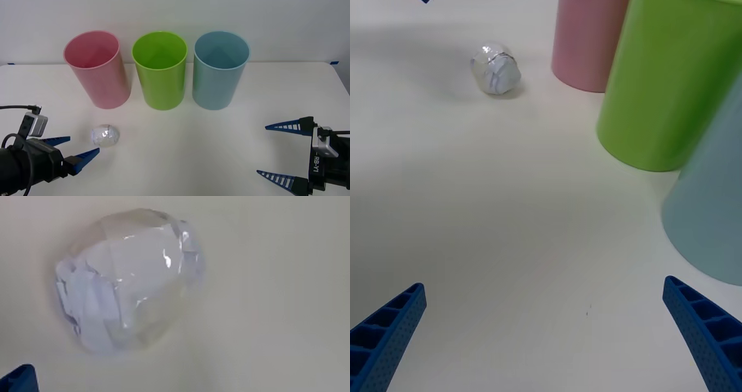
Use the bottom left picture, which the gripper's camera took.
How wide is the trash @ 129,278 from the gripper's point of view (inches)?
3.1 inches
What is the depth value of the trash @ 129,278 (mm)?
219 millimeters
